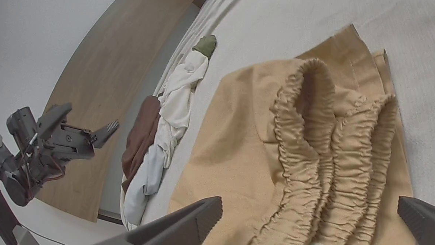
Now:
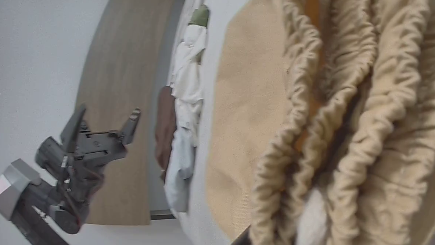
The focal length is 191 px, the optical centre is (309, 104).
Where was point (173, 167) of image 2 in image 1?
[139, 180]
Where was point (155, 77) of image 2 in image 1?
[144, 80]
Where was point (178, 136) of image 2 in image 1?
[152, 152]
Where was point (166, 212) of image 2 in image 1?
[115, 216]
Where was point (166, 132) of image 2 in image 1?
[140, 143]
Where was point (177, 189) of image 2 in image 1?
[136, 202]
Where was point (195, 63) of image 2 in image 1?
[189, 90]
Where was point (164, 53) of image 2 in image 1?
[160, 60]
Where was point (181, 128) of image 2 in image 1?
[157, 146]
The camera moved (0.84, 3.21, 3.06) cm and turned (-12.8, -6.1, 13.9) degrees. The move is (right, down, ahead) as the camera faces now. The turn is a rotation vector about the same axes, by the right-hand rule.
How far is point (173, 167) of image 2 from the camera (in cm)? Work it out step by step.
Match in image 1: (139, 180)
Lens distortion: too large to triangulate
Estimated depth ≈ 38.9 cm
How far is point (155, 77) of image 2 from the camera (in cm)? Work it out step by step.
Match in image 1: (144, 80)
Lens distortion: too large to triangulate
Estimated depth ≈ 83.6 cm
